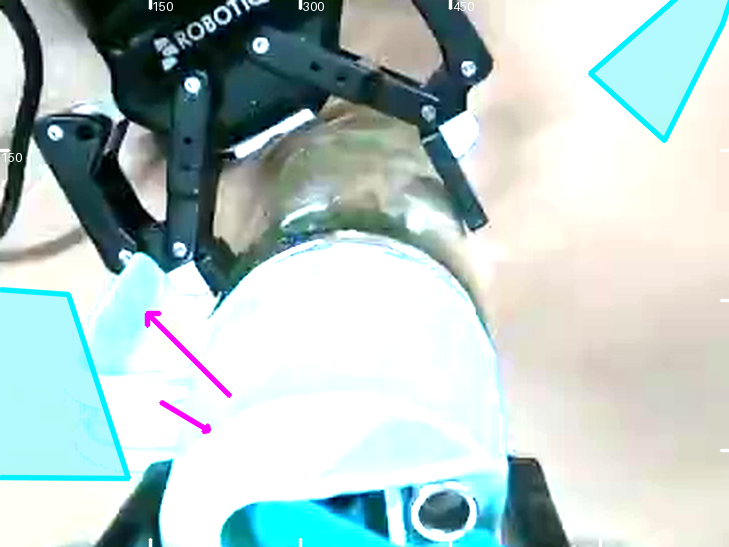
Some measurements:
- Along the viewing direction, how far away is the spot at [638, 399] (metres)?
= 0.352
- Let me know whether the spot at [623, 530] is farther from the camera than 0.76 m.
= No.
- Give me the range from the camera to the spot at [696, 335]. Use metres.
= 0.344
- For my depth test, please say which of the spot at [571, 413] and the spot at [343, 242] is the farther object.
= spot at [571, 413]
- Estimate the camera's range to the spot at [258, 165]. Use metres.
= 0.322
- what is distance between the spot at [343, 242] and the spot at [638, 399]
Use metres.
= 0.237
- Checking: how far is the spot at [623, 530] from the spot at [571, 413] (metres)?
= 0.067
